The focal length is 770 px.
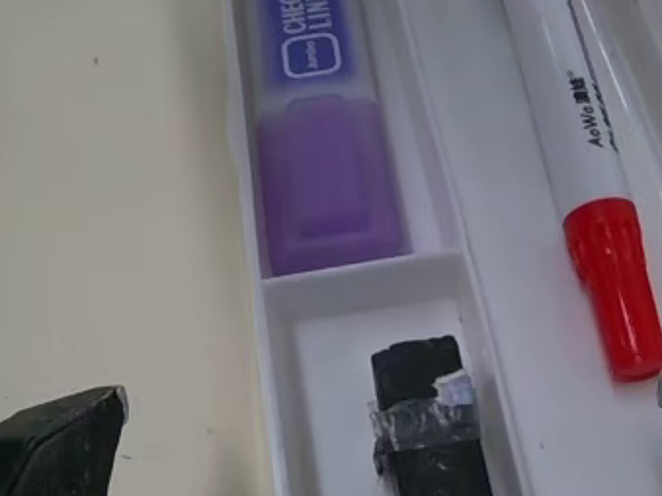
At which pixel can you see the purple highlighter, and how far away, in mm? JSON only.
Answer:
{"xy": [315, 102], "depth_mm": 159}

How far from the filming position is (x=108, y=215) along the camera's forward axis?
6.70 inches

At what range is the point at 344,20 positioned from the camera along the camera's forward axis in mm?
171

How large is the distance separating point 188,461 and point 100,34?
0.115 meters

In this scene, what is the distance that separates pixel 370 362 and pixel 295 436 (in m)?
0.020

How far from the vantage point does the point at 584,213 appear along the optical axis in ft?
0.481

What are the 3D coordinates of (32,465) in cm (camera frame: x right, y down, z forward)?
(-2.9, 2.1, 7.2)

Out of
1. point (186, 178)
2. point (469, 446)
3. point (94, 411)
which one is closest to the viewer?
point (94, 411)

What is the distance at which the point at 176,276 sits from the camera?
6.33 inches

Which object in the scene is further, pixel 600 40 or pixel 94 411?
pixel 600 40

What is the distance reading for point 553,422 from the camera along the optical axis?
0.451 ft

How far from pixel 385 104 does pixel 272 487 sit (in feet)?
0.290

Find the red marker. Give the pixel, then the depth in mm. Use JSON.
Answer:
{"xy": [567, 110], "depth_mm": 157}

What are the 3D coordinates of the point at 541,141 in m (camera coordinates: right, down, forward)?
(0.044, -0.022, 0.163)

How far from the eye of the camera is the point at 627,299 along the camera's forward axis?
0.456ft

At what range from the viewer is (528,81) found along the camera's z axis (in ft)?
0.559

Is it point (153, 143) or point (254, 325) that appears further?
point (153, 143)

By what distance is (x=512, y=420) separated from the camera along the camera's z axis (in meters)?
0.138

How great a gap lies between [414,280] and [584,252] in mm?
32
